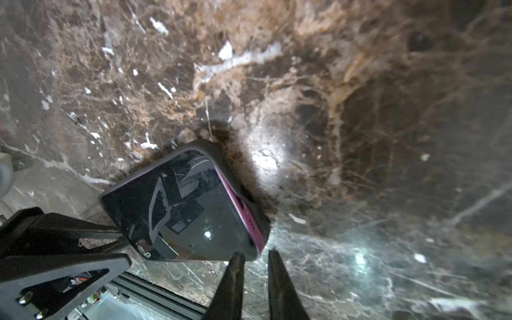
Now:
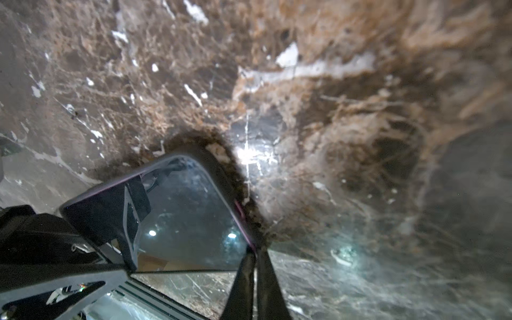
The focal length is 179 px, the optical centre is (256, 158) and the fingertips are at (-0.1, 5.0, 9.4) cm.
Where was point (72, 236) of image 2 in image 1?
[78, 231]
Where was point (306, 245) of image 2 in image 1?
[269, 210]
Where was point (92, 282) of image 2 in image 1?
[97, 270]
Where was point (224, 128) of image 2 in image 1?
[191, 115]
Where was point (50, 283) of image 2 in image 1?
[60, 271]
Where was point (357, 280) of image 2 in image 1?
[313, 236]
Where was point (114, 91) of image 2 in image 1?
[107, 96]
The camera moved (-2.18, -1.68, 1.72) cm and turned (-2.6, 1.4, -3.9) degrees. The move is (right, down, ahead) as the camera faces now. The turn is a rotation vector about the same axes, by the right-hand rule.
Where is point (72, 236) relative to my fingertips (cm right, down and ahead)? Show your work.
Same point in image 1: (78, 231)
Lens distortion: small
Without the rotation = (78, 231) rotated by (2.6, -1.4, 3.9) degrees = (68, 211)
Disparity in y = 211 − 236 = -25 px
Pixels from centre = 211 − 158 = 53 px
Depth = (focal length × move down − pixels from centre × move ahead) ÷ disparity = (179 × (-1.68) − 53 × 1.72) ÷ (-25) = (-300.72 − 91.16) ÷ (-25) = -391.88 ÷ (-25) = 15.7 cm
Right of the camera ≈ -16.2 cm
Down from the camera ≈ 6.4 cm
Offset = (right, down, depth) − fingertips = (-16.2, 6.4, 15.7) − (-0.1, 5.0, 9.4) = (-16.1, 1.4, 6.3) cm
Is that point where the fingertips would close? no
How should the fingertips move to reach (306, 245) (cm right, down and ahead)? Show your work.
Same point in image 1: (269, 210)
Lens distortion: small
Without the rotation = (269, 210) rotated by (2.6, -1.4, 3.9) degrees = (261, 202)
Disparity in x = 261 − 306 = -45 px
Pixels from centre = 261 − 256 = 5 px
Depth = (focal length × move right − pixels from centre × move ahead) ÷ disparity = (179 × (-2.18) − 5 × 1.72) ÷ (-45) = (-390.22 − 8.6) ÷ (-45) = -398.82 ÷ (-45) = 8.9 cm
Right of the camera ≈ 2.5 cm
Down from the camera ≈ 4.0 cm
Offset = (right, down, depth) − fingertips = (2.5, 4.0, 8.9) − (-0.1, 5.0, 9.4) = (2.6, -1.0, -0.5) cm
Is that point where the fingertips would close? maybe
